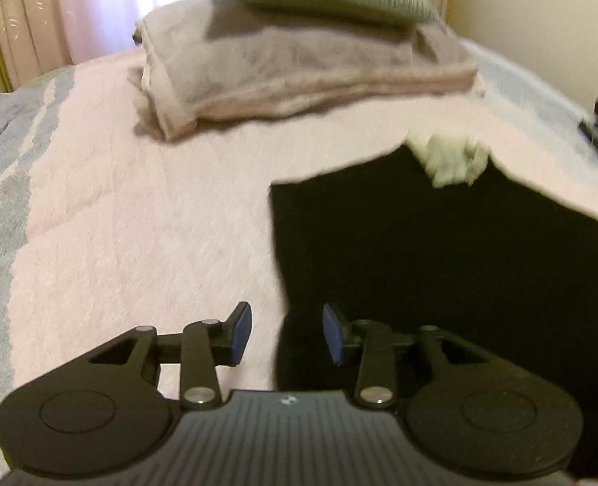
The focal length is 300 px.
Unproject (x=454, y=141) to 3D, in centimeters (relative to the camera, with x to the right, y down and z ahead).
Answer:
(21.6, -14.0, 37.5)

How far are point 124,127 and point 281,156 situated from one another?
26.0 cm

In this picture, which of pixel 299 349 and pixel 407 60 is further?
pixel 407 60

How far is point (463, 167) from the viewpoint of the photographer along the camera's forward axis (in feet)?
1.151

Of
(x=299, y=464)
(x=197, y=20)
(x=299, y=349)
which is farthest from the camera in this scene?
(x=197, y=20)

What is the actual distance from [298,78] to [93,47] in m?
1.275

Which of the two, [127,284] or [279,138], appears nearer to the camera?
[127,284]

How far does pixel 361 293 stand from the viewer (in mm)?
233

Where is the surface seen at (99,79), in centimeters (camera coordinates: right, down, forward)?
(-49.9, -41.4, 57.5)

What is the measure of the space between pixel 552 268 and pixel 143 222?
0.437 m

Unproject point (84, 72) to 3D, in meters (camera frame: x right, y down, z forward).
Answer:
(-0.639, -0.515, 0.647)

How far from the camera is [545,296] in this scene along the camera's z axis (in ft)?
0.748

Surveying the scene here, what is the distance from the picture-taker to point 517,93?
2.368 feet

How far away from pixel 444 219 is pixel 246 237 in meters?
0.196

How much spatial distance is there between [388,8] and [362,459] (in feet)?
1.988

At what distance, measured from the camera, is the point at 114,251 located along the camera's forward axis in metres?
0.250

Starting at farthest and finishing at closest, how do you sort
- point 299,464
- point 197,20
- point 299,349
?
point 197,20
point 299,349
point 299,464

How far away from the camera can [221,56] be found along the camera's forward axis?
0.375 meters

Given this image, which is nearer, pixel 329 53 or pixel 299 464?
pixel 299 464

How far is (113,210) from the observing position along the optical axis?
0.939ft

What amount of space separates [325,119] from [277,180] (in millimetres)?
169

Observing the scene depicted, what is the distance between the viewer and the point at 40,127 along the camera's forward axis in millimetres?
416

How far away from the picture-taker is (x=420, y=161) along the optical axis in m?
0.354
